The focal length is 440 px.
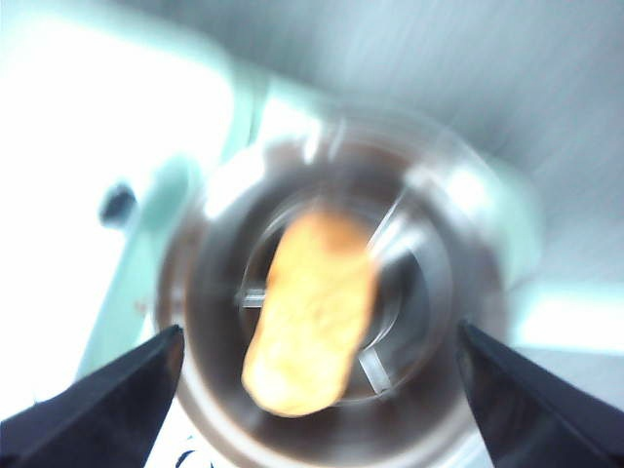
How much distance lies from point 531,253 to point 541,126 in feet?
0.295

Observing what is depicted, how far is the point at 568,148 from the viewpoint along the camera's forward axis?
0.310 meters

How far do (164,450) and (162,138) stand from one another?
7.71 inches

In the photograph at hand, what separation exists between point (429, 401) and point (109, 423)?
0.153 meters

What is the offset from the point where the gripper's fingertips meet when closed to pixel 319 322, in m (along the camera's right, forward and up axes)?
(-0.001, 0.069, -0.010)

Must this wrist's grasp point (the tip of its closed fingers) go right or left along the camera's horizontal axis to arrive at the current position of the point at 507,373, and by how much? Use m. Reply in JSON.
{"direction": "right", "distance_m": 0.039}

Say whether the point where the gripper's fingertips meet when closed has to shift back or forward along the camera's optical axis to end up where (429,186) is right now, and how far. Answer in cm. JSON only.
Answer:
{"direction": "forward", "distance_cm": 5.4}

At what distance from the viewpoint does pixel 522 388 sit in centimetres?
8.8

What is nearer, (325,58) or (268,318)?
(268,318)

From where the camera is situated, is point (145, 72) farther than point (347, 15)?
No

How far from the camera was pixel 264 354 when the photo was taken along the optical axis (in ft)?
0.639

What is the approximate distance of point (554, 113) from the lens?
31.1 cm

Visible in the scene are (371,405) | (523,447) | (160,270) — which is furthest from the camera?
(371,405)

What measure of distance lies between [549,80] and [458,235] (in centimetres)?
20.0

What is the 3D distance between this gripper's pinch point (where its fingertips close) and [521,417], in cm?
5.3

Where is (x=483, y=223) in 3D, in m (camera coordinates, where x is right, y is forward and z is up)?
(0.065, 0.176, 0.004)

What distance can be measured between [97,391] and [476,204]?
0.147 metres

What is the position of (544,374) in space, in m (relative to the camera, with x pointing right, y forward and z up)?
(0.046, 0.091, -0.029)

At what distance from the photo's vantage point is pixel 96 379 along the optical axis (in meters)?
0.091

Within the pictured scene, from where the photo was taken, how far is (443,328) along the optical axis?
0.199 metres

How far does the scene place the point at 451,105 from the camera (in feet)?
1.047

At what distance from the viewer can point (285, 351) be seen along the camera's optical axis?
19.3 centimetres

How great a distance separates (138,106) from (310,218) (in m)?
0.126

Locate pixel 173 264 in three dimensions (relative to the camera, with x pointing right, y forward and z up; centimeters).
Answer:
(-6.3, 18.9, -1.4)

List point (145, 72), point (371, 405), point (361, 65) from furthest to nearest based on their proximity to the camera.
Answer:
point (361, 65) > point (145, 72) > point (371, 405)

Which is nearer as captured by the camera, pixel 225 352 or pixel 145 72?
pixel 225 352

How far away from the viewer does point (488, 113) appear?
0.316m
